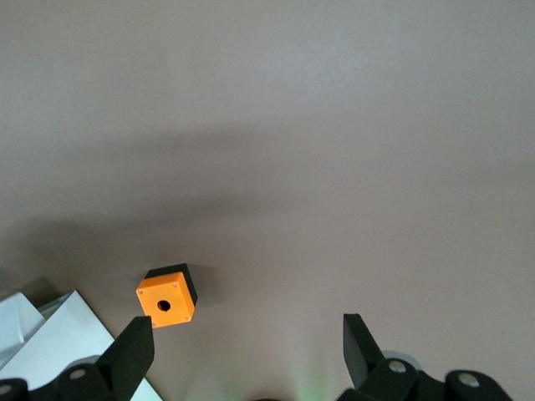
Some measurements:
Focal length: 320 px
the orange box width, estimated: 91 mm.
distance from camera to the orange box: 521 mm.
